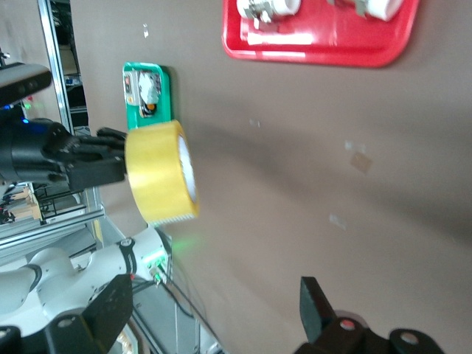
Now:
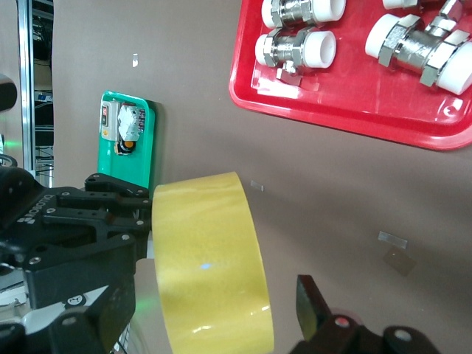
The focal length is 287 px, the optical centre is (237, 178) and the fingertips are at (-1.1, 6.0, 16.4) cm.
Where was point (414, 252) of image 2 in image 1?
[371, 153]
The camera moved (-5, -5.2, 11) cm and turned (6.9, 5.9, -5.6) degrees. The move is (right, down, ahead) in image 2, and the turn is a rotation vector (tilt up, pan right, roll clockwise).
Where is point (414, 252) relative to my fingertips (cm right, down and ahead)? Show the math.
Same point in image 1: (371, 153)
Lens distortion: small
Without the rotation = (371, 153) rotated by (-6.9, -5.9, 5.6) degrees = (337, 199)
Shift in x = 337 - 414 = -77 px
Pixels from centre = 337 - 237 = 100 px
Depth = (focal length * move right - pixels from centre * move ahead) / shift = (287 * (-5) - 100 * 11) / (-77) = (-1435 - 1100) / (-77) = -2535 / (-77) = 32.9 cm
Right of the camera ~ 20.6 cm
Down from the camera ~ 8.7 cm
Offset = (right, down, depth) - fingertips = (20.6, 8.7, 32.9) - (-1.1, 6.0, 16.4) = (21.7, 2.7, 16.5) cm
Would closing now pinch that exact spot? no
